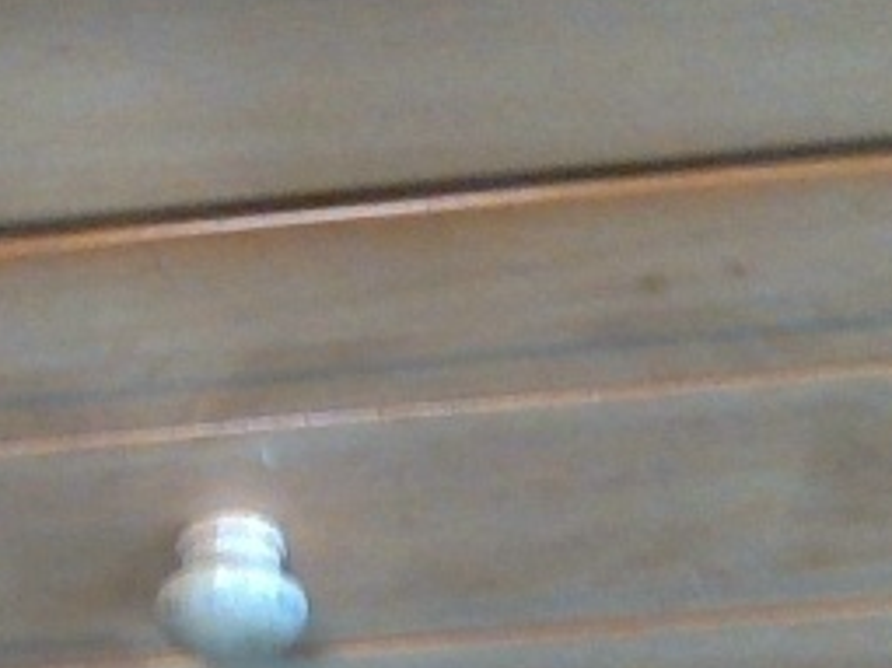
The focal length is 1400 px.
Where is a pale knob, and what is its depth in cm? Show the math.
Pixel: (229, 606)
Edge pixels: (232, 512), (232, 659)
Apparent size = 659 - 512 = 147 px
Real size ~ 2.4 cm
Depth = focal length * real size / apparent size = 1400 * 2.4 / 147 = 22.9 cm
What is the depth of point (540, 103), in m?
0.165
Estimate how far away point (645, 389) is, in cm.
20.7
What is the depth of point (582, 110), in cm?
16.6
